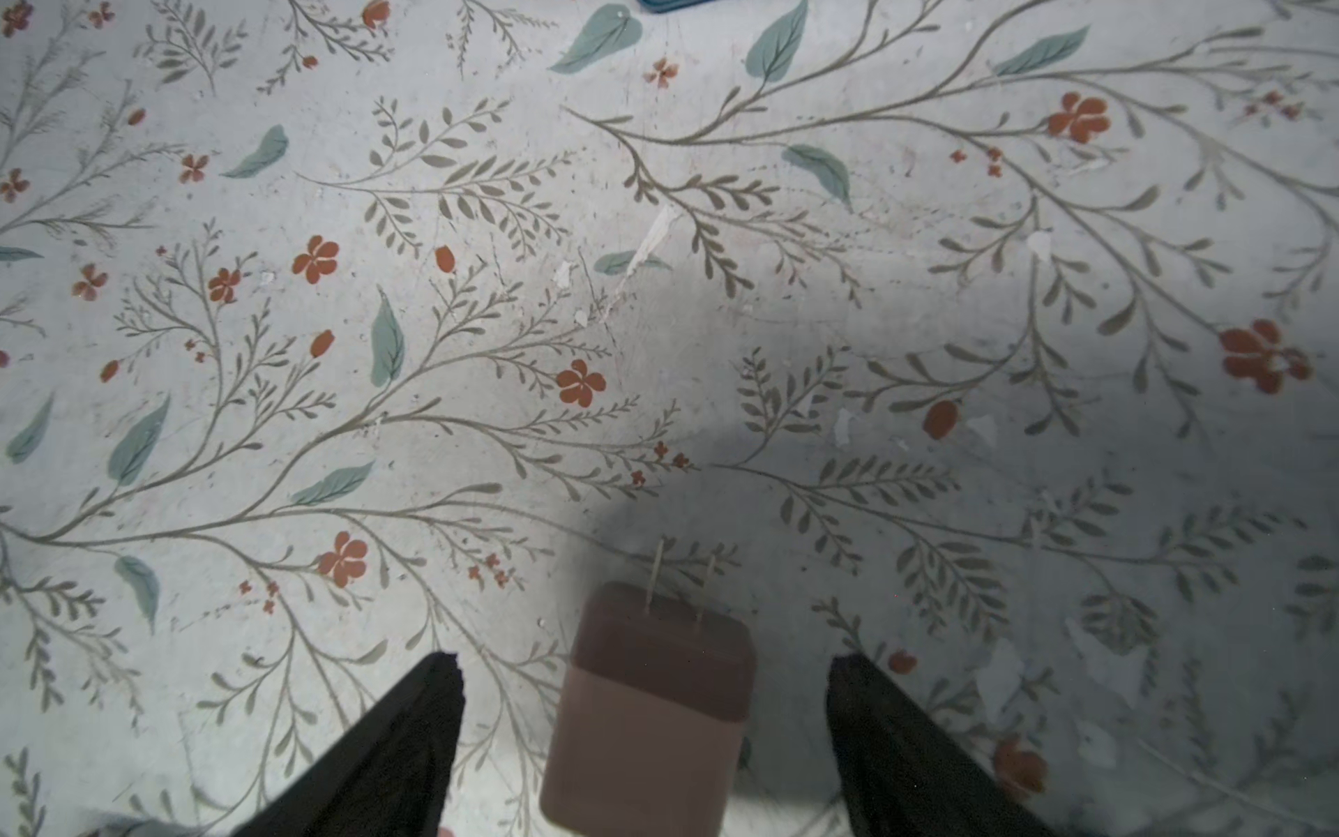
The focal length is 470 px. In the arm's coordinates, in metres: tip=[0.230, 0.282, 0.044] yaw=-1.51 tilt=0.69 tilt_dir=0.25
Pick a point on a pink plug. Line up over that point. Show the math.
Pink plug: at (652, 718)
Where the gripper would land: (664, 666)
Gap right in the image ≈ -0.003 m
Gap up in the image ≈ -0.010 m
Image right, in the arm's axes = (cos(yaw), sin(yaw)) = (cos(-1.51), sin(-1.51)) = (0.061, -0.998)
Image up, in the arm's axes = (-sin(yaw), cos(yaw)) = (0.998, 0.061)
Move = gap right * image right + gap up * image up = -0.003 * (0.061, -0.998) + (-0.010) * (0.998, 0.061) = (-0.010, 0.002) m
New position = tip + move = (0.230, 0.282) + (-0.010, 0.002) = (0.220, 0.284) m
Distance to move = sqrt((-0.010)^2 + 0.002^2) = 0.010 m
Lined up to begin with (within 0.02 m)? 0.010 < 0.02, so yes
